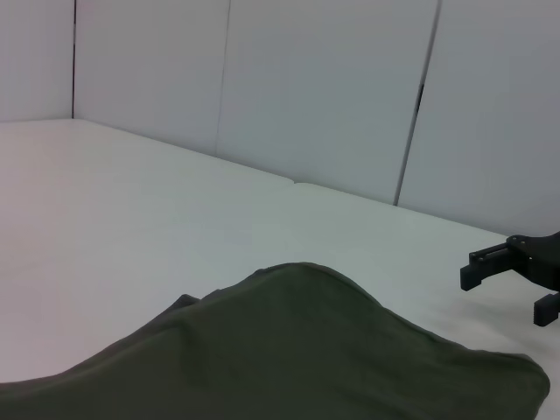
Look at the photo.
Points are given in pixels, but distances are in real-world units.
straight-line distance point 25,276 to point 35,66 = 689 millimeters.
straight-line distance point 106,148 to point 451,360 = 722 millimeters.
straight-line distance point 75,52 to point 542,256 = 982 millimeters.
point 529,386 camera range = 402 millimeters.
